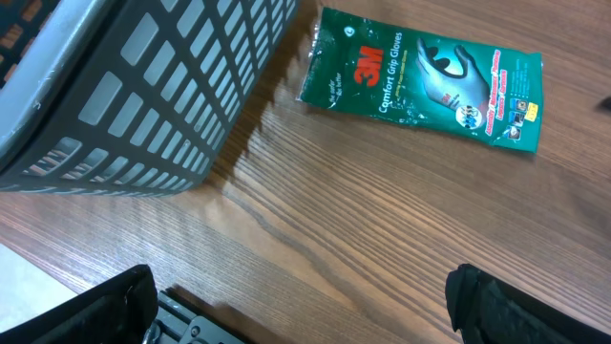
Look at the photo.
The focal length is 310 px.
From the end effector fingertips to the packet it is 351 millimetres.
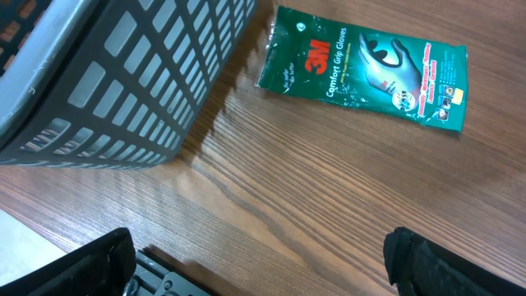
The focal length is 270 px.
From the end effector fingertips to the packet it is 350 millimetres.
